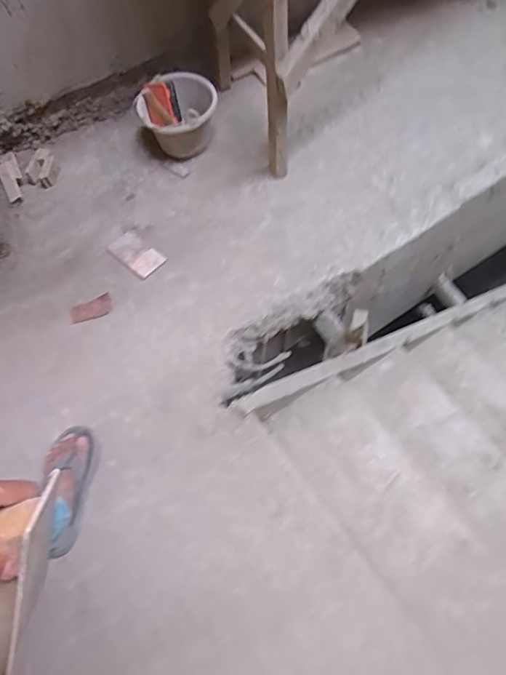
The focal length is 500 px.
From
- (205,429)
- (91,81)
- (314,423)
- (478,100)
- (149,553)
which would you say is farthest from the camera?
(478,100)

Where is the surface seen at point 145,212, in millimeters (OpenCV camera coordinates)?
(-312, -365, 1448)

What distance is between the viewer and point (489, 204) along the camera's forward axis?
58.82 inches

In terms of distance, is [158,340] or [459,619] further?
[158,340]

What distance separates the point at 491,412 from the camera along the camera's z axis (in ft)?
5.148

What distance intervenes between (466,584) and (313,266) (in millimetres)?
841

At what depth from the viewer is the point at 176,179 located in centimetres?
151.0

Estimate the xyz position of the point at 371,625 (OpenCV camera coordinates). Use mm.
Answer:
(233, 564, 973)

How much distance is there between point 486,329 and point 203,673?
1451 millimetres

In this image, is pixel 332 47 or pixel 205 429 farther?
pixel 332 47

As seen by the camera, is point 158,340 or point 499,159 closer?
point 158,340

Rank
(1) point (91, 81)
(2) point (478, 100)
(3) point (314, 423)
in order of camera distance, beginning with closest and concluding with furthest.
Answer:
(3) point (314, 423) → (1) point (91, 81) → (2) point (478, 100)

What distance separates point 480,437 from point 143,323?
99.4 centimetres

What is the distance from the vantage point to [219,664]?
37.60 inches

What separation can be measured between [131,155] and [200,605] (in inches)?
49.27

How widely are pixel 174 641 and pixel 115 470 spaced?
0.367 meters

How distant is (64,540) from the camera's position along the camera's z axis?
3.402ft

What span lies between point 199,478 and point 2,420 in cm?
50.4

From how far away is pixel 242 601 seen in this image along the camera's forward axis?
100.0 cm

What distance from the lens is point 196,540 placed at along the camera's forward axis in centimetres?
105.5

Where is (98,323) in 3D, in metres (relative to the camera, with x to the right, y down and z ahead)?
(-0.405, -0.037, 1.303)

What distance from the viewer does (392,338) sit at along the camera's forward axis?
60.09 inches

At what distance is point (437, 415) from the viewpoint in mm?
1439
